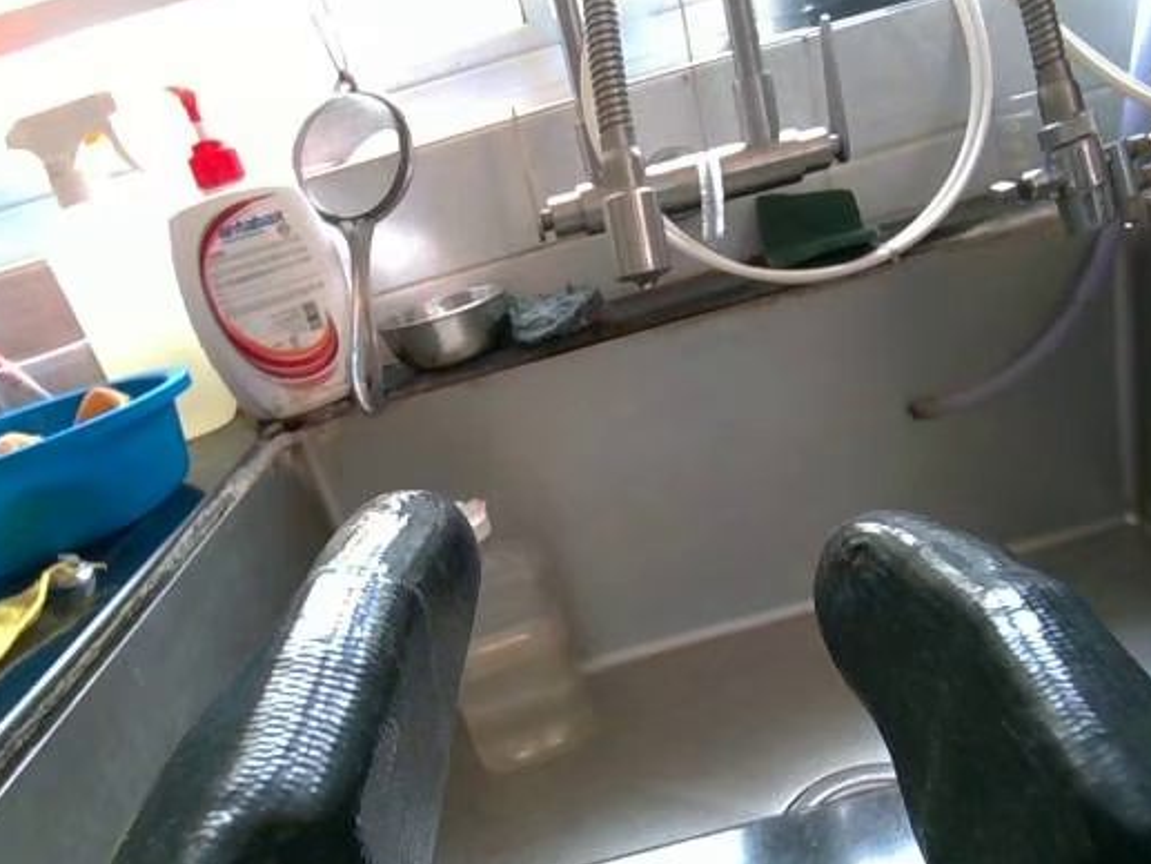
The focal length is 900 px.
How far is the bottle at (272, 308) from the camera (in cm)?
51.5
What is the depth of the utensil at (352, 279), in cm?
54.8
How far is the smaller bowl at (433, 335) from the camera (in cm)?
54.8
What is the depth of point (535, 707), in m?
0.544
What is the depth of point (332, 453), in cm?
55.4
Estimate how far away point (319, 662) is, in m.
0.064
